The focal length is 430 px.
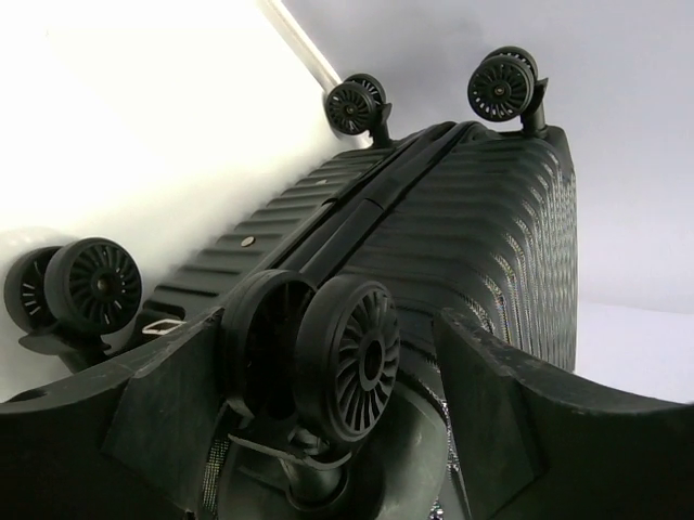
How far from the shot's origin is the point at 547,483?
6.7 centimetres

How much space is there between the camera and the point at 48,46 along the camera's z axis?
0.750 feet

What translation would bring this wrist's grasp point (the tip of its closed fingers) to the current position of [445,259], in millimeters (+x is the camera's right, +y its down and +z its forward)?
(55, -20, 71)

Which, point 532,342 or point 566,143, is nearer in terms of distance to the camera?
point 532,342

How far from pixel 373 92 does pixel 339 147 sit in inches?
2.60

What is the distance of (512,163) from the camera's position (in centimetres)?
30.0

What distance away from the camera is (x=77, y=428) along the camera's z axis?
0.065m

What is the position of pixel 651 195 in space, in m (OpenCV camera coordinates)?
(0.363, -0.085, 0.506)

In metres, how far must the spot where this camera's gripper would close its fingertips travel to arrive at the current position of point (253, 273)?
0.098

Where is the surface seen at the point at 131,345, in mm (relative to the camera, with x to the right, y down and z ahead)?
(-135, 49, 260)

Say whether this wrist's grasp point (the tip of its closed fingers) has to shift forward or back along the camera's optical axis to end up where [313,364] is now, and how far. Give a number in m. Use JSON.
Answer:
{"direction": "back", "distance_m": 0.031}

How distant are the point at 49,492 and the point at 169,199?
25.9 cm

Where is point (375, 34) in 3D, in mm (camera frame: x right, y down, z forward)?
(24, -215, 391)

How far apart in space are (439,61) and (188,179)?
0.258 metres

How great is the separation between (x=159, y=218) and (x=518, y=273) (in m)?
0.234

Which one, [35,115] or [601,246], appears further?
[601,246]

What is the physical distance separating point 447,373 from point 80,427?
9.6 centimetres

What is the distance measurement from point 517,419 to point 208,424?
8.7 cm

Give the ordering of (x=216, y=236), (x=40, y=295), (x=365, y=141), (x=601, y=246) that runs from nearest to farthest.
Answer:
1. (x=40, y=295)
2. (x=216, y=236)
3. (x=365, y=141)
4. (x=601, y=246)

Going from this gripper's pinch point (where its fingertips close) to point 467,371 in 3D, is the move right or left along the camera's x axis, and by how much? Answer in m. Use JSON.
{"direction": "right", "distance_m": 0.036}

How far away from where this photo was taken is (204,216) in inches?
12.57

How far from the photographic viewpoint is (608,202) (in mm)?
544

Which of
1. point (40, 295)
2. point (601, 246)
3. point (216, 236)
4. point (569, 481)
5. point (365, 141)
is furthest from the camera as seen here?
point (601, 246)

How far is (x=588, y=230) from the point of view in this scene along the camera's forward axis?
24.88 inches

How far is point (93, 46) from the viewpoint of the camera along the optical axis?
0.247 m

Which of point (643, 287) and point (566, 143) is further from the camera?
point (643, 287)

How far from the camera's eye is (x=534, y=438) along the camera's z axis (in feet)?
0.227
